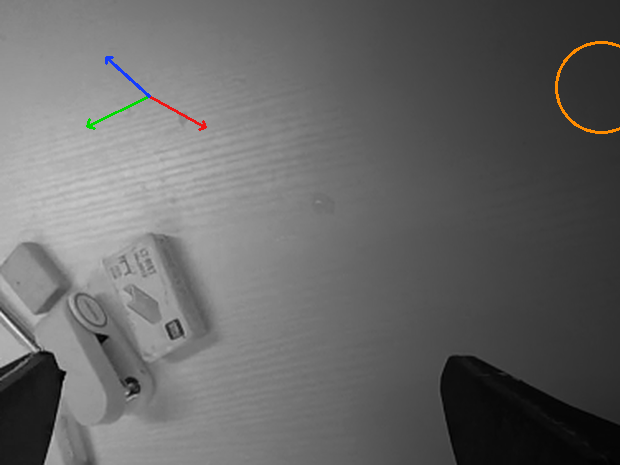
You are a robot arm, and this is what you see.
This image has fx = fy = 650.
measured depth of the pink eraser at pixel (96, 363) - 289 mm.
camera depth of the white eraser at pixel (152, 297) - 300 mm.
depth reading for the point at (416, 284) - 290 mm.
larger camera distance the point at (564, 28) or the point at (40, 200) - The point at (40, 200).
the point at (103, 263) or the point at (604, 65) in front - The point at (604, 65).
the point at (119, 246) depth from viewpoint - 321 mm.
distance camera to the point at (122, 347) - 313 mm.
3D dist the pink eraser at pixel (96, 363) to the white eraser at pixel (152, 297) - 40 mm.
